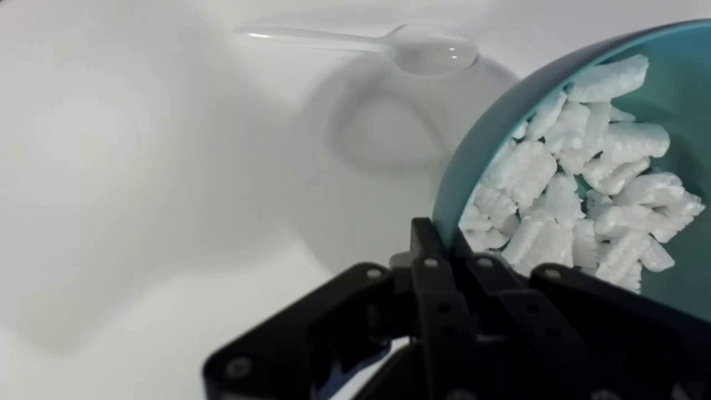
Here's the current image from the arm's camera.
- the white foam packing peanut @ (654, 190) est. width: 0.6 in
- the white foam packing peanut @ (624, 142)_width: 0.7 in
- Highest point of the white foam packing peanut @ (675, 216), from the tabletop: 3.3 in
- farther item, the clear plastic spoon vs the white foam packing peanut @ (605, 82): the clear plastic spoon
